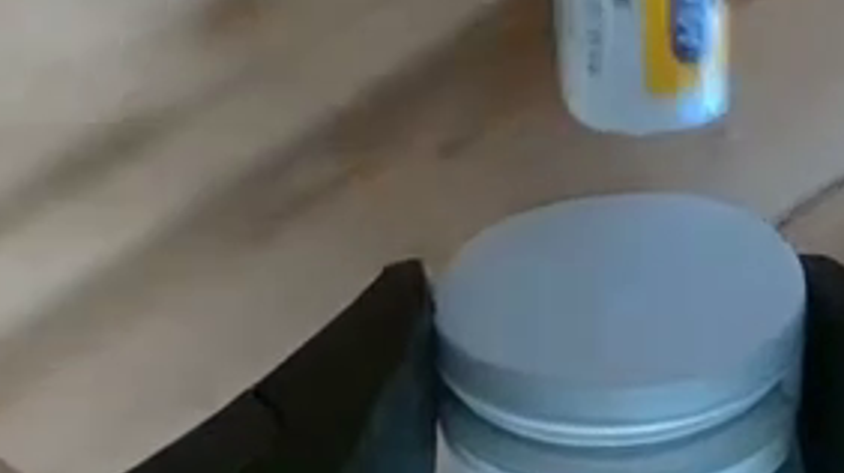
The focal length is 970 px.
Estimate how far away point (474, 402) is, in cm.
8.8
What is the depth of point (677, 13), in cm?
9.4
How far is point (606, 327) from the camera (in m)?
0.09
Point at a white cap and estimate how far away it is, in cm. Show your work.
Pixel: (618, 300)
Edge pixels: (438, 320), (800, 320)
Span in pixels = 800 - 438 = 362 px
True span ≈ 3.4 cm
Depth = focal length × true span / span in pixels = 970 × 3.4 / 362 = 9.1 cm
